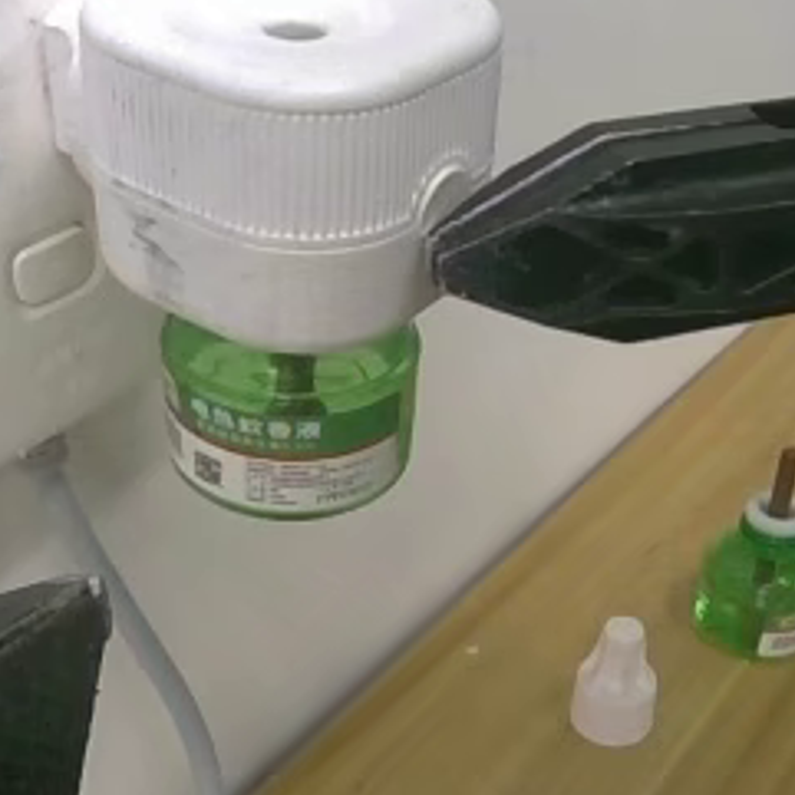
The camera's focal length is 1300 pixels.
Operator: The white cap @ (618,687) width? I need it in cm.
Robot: 2.6 cm
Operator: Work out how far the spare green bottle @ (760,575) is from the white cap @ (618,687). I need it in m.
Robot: 0.069 m
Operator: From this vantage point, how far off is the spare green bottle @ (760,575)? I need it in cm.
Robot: 43.7 cm
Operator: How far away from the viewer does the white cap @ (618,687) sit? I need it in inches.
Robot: 16.0 in
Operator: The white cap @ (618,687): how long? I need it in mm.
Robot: 42 mm
